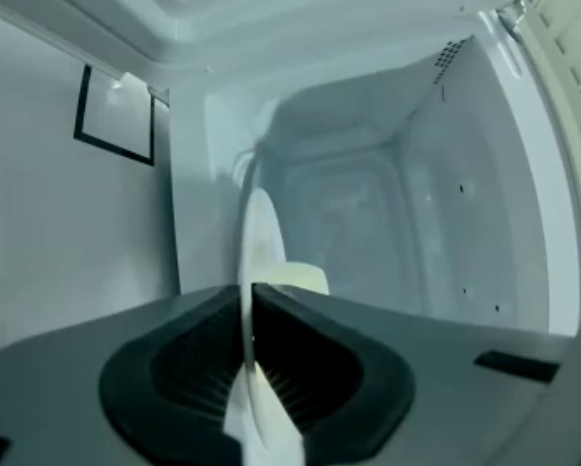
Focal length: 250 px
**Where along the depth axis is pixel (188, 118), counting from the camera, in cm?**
13.2 cm

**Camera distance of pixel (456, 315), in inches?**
11.4 in

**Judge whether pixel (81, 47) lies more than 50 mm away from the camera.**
Yes

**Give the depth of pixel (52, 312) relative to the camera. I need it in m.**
0.081 m

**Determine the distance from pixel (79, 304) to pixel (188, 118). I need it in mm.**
117 mm

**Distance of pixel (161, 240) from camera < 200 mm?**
Yes

